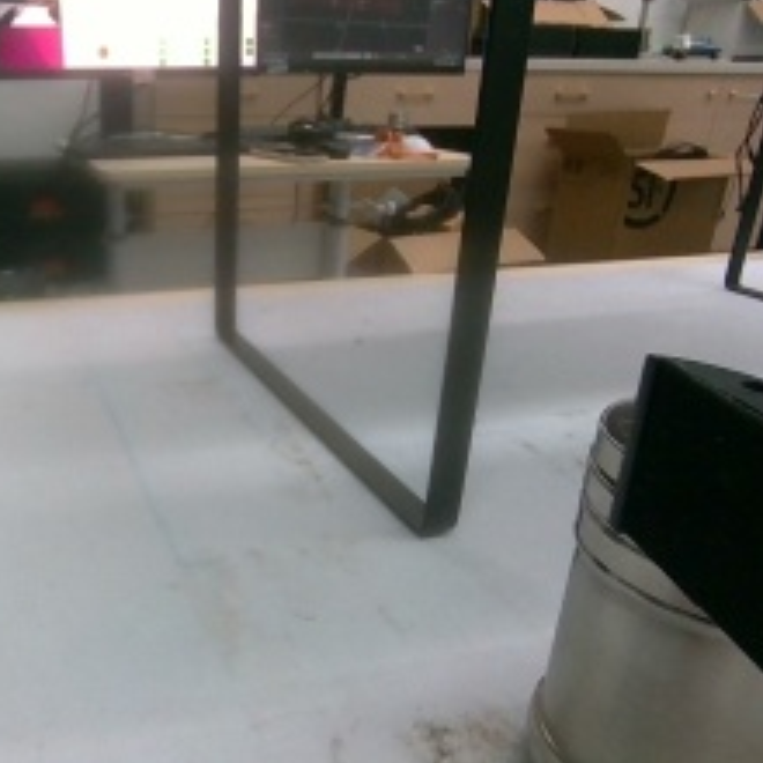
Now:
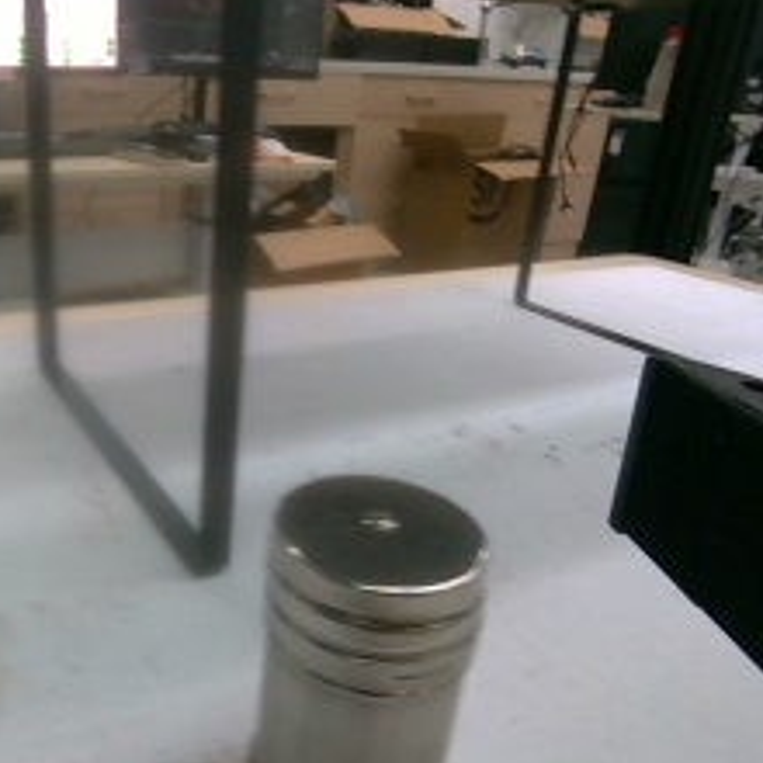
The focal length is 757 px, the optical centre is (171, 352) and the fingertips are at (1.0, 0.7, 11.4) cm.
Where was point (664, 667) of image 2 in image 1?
out of view
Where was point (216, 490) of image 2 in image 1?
[450, 448]
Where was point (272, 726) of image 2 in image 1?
[582, 672]
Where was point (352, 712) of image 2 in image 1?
[682, 645]
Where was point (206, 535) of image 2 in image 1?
[435, 494]
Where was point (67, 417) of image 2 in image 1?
[252, 381]
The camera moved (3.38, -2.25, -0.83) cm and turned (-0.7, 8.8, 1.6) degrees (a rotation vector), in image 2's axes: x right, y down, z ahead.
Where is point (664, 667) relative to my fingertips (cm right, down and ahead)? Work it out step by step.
In image 1: out of view, so can't triangulate
Depth by eye ≈ 21.9 cm
Right of the camera ≈ 14.4 cm
Down from the camera ≈ 9.2 cm
Offset = (right, down, depth) − fingertips = (14.4, 9.2, 21.9) − (1.0, 0.7, 11.4) = (13.4, 8.5, 10.5) cm
Would the fingertips close on that exact spot? no
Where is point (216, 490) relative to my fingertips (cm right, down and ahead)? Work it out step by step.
In image 1: (450, 448)
Lens distortion: small
With the camera's turn undone = (450, 448) rotated by (0.7, -8.8, -1.6) degrees = (326, 429)
Disparity in x = 326 − 216 = 110 px
Pixels from centre = 326 − 171 = 155 px
Depth = (focal length × move right − pixels from centre × move ahead) / disparity = (757 × 3.38 − 155 × (-0.83)) / 110 = (2558.66 − (-128.65)) / 110 = 2687.31 / 110 = 24.4 cm
Right of the camera = (x − centre x) × depth / focal length = (216 − 171) × 24.4 / 757 = 1.5 cm
Down from the camera = (y − centre y) × depth / focal length = (490 − 352) × 24.4 / 757 = 4.4 cm
Offset = (right, down, depth) − fingertips = (1.5, 4.4, 24.4) − (1.0, 0.7, 11.4) = (0.5, 3.7, 13.0) cm
Would the fingertips close on that exact spot? no
